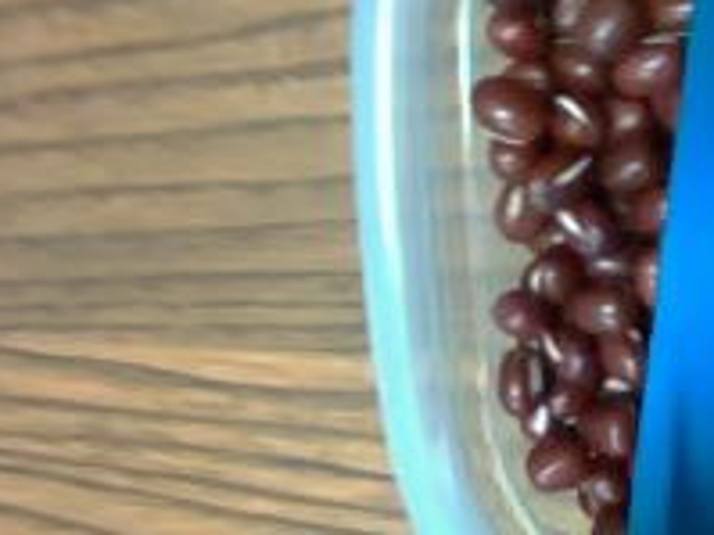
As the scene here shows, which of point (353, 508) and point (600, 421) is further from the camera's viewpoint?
point (353, 508)

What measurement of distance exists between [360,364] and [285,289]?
0.019 m

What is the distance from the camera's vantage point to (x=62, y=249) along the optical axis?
235 mm

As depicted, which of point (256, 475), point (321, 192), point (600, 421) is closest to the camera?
point (600, 421)

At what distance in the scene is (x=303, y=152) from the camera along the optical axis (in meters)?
0.207

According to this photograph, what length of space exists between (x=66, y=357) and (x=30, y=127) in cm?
4.4

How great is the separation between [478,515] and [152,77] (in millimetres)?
118

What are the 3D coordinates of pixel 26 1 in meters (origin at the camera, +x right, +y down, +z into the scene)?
(-0.056, -0.047, 0.225)

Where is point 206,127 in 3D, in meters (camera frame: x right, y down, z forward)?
(-0.025, -0.024, 0.215)

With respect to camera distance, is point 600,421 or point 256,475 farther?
point 256,475

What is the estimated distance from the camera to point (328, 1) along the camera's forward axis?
0.199 metres

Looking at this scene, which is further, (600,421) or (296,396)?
(296,396)

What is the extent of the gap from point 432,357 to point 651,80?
0.126 feet

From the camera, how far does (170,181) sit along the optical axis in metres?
0.221

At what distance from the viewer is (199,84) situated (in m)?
0.213

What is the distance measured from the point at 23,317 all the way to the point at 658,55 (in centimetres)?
15.5

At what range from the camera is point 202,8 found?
21.0 cm

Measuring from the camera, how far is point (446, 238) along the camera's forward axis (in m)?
0.126

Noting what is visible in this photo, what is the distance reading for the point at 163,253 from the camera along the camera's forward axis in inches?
8.86

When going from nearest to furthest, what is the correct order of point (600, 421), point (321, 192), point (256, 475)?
point (600, 421) → point (321, 192) → point (256, 475)

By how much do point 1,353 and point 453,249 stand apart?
0.474 ft

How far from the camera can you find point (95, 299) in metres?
0.235

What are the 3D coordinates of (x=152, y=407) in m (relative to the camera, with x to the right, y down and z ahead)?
(-0.037, 0.027, 0.235)
